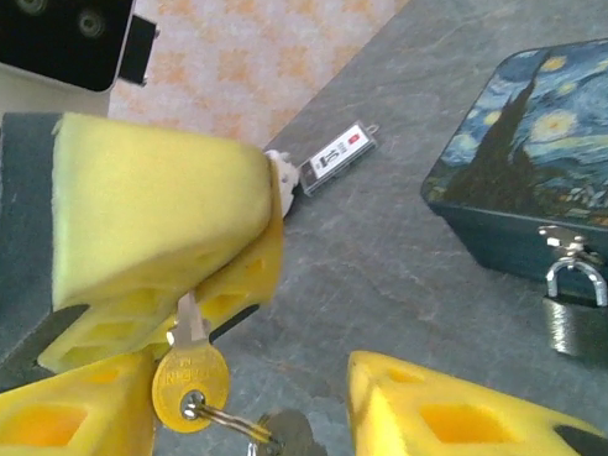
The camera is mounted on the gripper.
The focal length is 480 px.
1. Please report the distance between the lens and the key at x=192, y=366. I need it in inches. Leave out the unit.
4
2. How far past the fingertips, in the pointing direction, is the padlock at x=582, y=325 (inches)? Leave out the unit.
5
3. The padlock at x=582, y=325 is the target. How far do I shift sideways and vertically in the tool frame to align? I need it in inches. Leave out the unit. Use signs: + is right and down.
6, 4
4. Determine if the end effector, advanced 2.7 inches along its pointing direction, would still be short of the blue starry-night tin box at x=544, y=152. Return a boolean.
True
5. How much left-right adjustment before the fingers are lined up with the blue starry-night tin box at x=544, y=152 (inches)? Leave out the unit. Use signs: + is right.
6
